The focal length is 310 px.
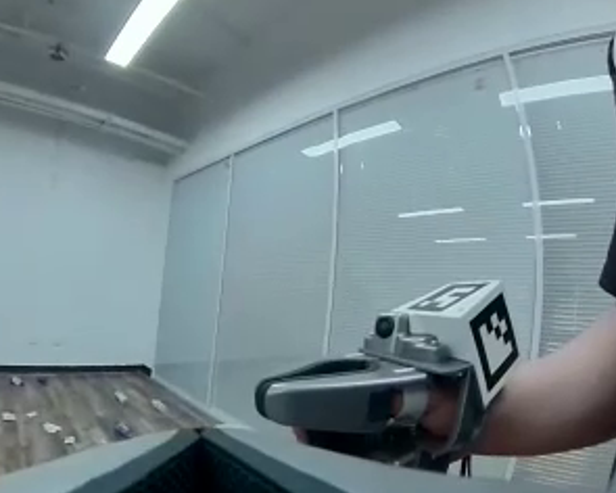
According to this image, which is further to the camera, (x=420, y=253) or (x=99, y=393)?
(x=99, y=393)

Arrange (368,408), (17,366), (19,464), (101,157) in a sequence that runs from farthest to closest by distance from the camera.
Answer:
(101,157), (17,366), (19,464), (368,408)

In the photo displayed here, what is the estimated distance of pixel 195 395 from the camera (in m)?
2.569

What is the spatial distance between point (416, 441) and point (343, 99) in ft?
7.454

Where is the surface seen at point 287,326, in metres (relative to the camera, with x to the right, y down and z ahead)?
(-0.126, 0.539, 2.129)

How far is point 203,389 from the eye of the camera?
252.2 cm

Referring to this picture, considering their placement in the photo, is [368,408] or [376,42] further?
[376,42]

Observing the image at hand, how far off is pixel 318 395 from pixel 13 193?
338.2 cm

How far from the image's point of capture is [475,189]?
5.261 feet

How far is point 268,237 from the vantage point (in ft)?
7.837

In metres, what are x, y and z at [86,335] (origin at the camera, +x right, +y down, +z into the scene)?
(-2.218, 0.914, 2.622)

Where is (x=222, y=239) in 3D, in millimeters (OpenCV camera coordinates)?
(-734, -71, 2722)

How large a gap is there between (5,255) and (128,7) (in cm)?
263.3

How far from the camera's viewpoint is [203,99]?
3.292 m

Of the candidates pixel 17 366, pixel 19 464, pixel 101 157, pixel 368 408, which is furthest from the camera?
pixel 101 157

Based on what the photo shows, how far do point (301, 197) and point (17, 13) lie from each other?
3232 mm

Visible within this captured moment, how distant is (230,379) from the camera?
2.347 metres

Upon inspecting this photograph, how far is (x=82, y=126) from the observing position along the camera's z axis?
2695mm

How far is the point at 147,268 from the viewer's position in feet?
10.539

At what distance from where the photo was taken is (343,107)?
7.061 ft

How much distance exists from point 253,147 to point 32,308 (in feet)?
8.515

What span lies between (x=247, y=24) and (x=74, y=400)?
12.235 ft

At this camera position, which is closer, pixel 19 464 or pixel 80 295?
pixel 19 464
